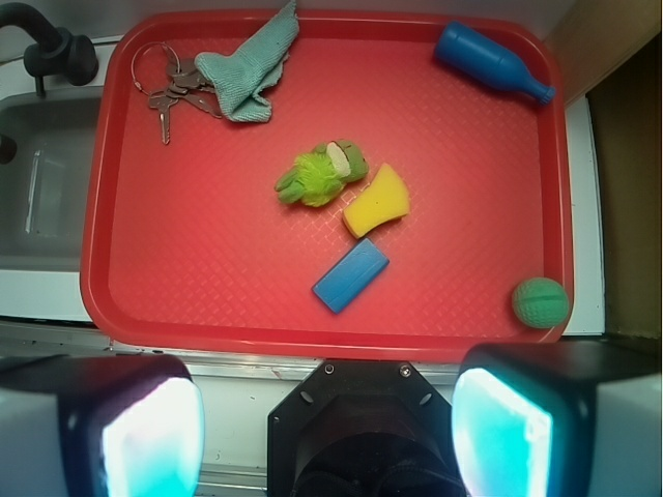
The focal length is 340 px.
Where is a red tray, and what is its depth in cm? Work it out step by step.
Pixel: (125, 299)
Edges: (92, 175), (568, 194)
Size in the image = √((568 - 92)² + (194 - 175)²) = 476 px
Actual size ≈ 41.7 cm
Distance from the camera = focal length · actual size / size in the image = 340 · 41.7 / 476 = 29.8 cm
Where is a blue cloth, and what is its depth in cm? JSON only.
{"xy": [247, 64], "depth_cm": 29.6}
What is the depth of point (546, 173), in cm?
29.3
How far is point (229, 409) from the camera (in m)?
0.29
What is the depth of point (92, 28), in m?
0.32
